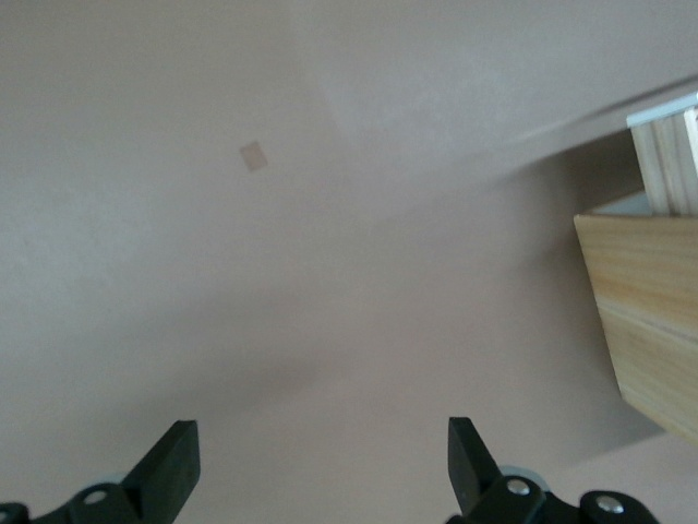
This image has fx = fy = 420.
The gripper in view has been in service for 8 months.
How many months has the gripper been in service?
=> 8 months
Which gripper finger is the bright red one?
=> Neither; both are black.
Say whether the box at (648,318) is left of the gripper.
=> Nope.
How far does the hand have to reach forward to get level with the box at (648,318)? Answer in m.
=> 0.271 m.
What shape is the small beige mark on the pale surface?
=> Roughly square
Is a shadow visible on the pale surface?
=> Yes, there is.
